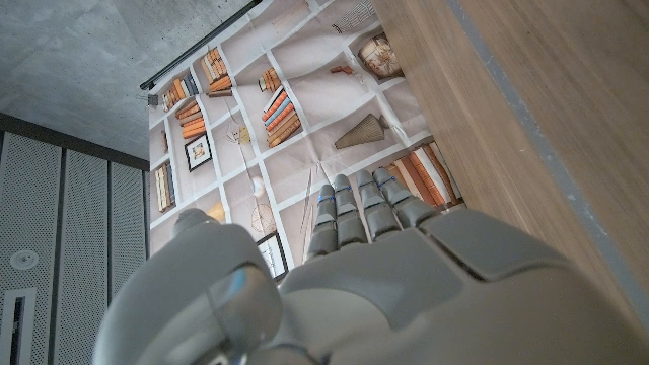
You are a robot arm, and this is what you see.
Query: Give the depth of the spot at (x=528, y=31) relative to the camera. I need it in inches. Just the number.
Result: 7.6
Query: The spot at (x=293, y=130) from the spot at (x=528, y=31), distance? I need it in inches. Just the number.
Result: 19.8
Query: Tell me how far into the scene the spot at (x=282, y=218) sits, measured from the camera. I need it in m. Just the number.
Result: 0.565
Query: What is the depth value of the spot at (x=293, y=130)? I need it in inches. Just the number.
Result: 24.8
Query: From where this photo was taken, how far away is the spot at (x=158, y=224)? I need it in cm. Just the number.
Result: 70.8
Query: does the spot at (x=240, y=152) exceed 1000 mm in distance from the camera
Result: no
